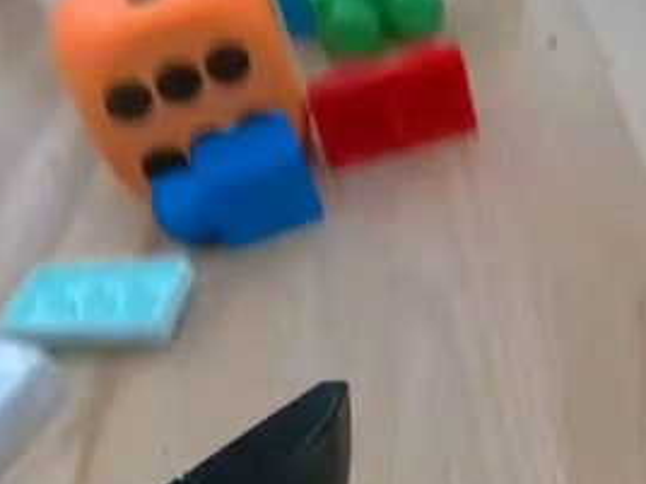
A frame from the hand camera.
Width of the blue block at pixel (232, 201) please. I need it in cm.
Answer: Around 5.9 cm
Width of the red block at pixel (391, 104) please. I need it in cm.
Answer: Around 3.5 cm
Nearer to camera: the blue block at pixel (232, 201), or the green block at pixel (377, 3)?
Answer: The blue block
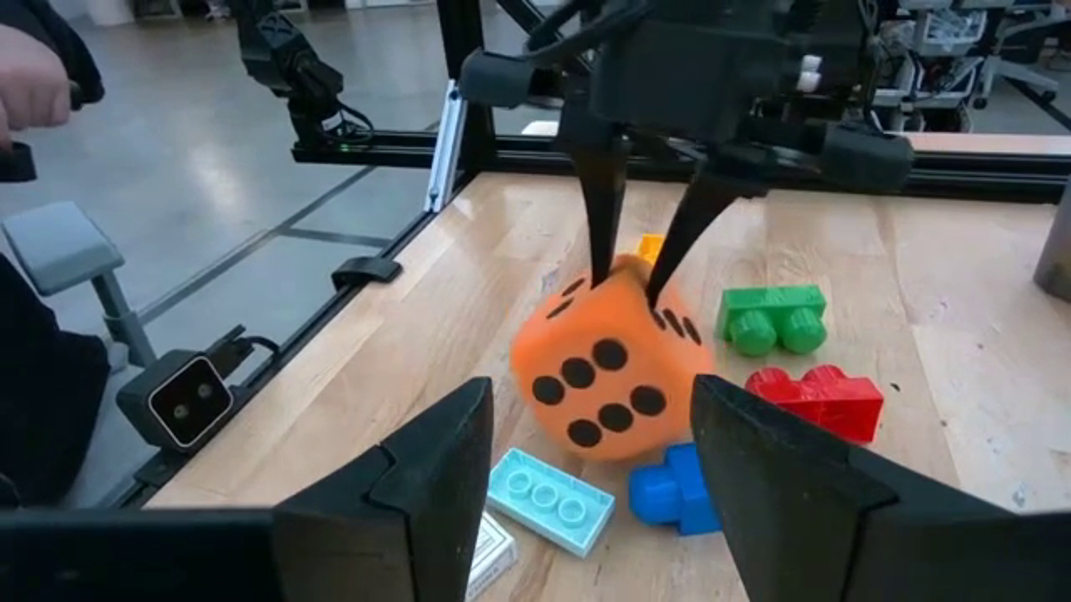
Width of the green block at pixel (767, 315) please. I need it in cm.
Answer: Around 4.0 cm
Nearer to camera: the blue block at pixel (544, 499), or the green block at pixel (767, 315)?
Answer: The blue block
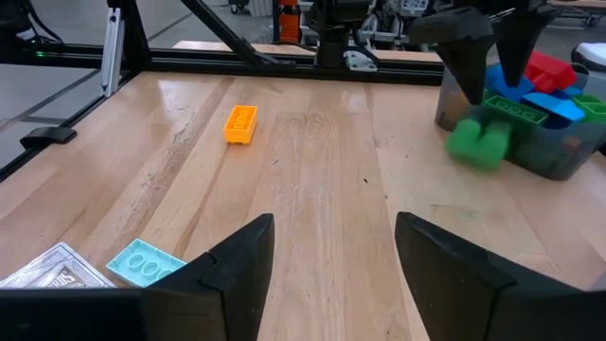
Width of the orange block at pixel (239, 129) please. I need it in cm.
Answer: Around 3.8 cm
